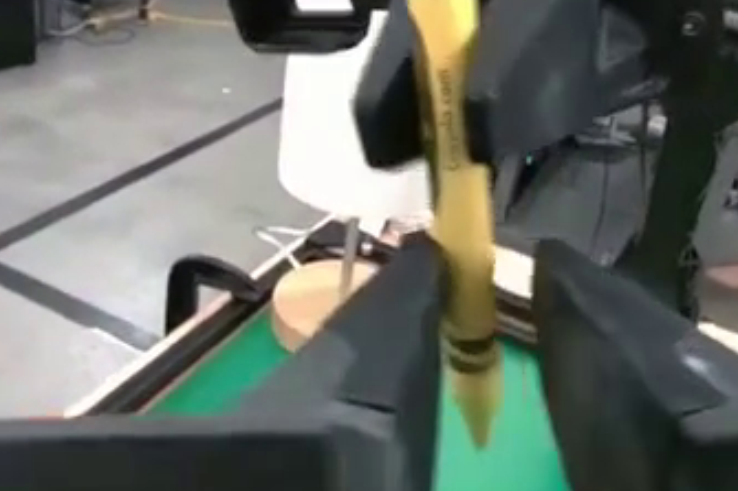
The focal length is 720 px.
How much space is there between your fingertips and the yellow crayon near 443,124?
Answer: The yellow crayon near 443,124 is 25 millimeters away.
